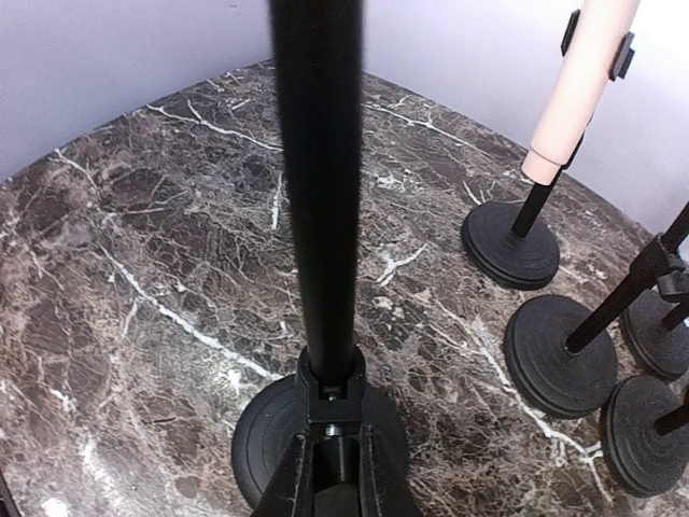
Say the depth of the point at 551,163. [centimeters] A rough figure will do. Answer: Roughly 21 cm
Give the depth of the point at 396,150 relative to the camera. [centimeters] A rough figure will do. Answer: Roughly 44 cm
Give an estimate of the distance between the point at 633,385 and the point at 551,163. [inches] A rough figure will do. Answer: Roughly 8 in
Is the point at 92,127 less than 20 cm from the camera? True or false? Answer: False
